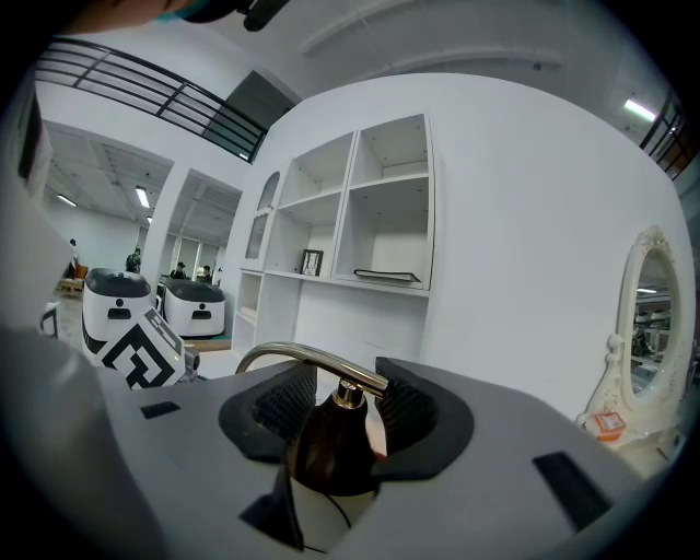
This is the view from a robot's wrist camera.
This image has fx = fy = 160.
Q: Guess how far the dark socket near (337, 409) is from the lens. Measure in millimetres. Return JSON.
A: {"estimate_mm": 94}
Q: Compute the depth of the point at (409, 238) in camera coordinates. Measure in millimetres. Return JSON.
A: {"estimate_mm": 625}
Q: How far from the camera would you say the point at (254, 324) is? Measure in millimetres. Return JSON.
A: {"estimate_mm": 711}
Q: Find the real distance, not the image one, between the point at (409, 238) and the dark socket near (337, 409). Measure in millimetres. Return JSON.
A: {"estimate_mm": 633}
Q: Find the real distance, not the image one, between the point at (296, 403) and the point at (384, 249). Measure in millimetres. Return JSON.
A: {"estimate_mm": 646}
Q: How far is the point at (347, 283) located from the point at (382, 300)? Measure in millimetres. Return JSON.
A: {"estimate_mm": 244}
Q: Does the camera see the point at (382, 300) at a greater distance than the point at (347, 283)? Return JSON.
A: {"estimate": true}
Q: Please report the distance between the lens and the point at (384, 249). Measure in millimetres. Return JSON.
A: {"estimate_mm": 675}
